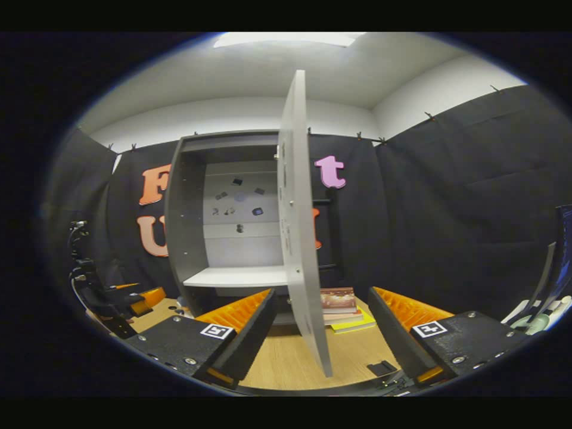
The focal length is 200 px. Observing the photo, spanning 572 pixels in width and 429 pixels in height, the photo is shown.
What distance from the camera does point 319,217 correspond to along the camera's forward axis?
1098mm

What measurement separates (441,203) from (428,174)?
211mm

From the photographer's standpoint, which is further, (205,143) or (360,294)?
(360,294)

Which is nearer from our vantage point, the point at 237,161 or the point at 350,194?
the point at 237,161

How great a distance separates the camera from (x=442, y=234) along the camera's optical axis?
0.738 metres

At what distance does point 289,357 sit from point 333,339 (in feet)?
0.625

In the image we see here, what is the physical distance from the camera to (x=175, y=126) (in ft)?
4.548

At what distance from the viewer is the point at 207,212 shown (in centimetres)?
87.6

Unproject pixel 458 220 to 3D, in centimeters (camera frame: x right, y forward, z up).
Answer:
(84.5, 64.7, -2.9)

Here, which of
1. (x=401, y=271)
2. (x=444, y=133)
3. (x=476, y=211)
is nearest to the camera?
(x=476, y=211)

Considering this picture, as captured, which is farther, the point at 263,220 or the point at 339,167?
the point at 339,167

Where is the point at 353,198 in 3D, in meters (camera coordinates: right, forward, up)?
(0.415, 1.123, 0.119)

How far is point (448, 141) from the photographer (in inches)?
26.17

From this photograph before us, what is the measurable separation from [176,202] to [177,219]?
6.8cm

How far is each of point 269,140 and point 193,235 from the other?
530mm

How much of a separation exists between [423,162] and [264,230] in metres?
0.996

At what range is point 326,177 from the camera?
114.5cm

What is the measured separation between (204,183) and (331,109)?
5.991 feet

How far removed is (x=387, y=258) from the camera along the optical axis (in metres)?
1.055

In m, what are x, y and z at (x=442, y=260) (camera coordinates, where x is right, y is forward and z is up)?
(0.815, 0.721, -0.278)

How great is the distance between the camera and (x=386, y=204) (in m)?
1.137

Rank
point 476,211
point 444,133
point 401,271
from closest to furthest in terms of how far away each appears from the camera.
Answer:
point 476,211
point 444,133
point 401,271

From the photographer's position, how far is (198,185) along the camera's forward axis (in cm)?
78.9
